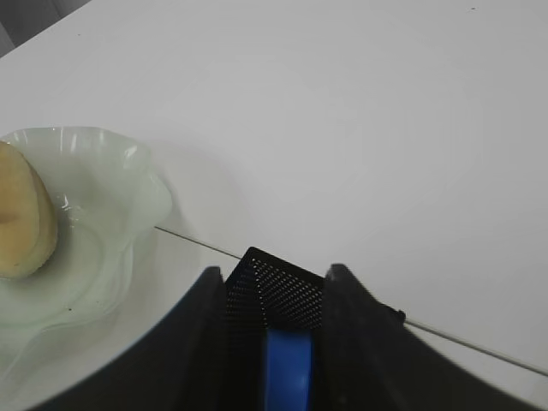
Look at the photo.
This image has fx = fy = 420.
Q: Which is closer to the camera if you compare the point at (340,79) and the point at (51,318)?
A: The point at (51,318).
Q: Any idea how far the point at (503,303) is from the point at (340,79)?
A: 28.6 cm.
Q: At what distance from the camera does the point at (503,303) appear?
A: 27.7 cm.
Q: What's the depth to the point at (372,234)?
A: 32.4 cm.
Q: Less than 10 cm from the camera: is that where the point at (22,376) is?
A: No.
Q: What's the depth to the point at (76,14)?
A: 66.6 cm.
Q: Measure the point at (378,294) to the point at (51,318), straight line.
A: 23.2 cm.
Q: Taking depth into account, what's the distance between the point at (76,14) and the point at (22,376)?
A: 57.8 cm.
